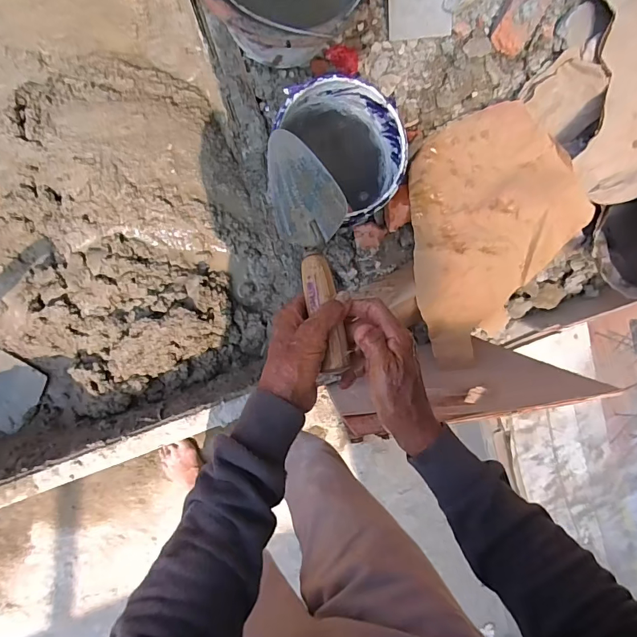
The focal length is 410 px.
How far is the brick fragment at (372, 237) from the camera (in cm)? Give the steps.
Endpoints: (353, 232), (387, 232)
Actual size ≈ 6.3 cm
Size in the image = 387 - 353 = 34 px
Depth = focal length · actual size / size in the image = 410 · 6.3 / 34 = 76.0 cm
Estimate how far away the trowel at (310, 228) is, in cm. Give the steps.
Endpoints: (271, 131), (347, 368)
Actual size ≈ 27.5 cm
Size in the image = √((347 - 271)² + (368 - 131)²) = 249 px
Depth = focal length · actual size / size in the image = 410 · 27.5 / 249 = 45.3 cm
